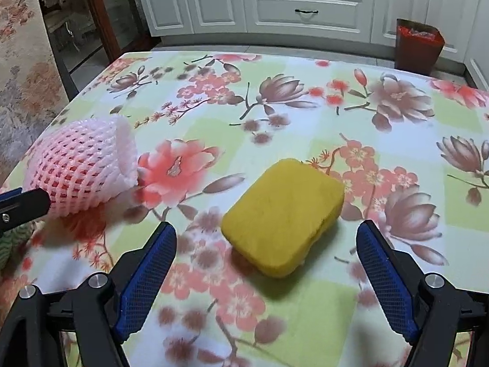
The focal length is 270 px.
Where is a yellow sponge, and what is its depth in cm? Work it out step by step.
Location: (283, 213)
Opposite edges: (252, 184), (317, 241)
Apparent size = √((317 − 252)² + (241 − 184)²) = 86 px
True size ≈ 5.1 cm
Depth = focal length × true size ÷ apparent size = 270 × 5.1 ÷ 86 = 16.0 cm
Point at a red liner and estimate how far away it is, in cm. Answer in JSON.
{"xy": [417, 43], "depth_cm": 107.2}
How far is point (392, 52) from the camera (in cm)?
136.4
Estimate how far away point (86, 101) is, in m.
0.314
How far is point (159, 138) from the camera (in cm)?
24.5
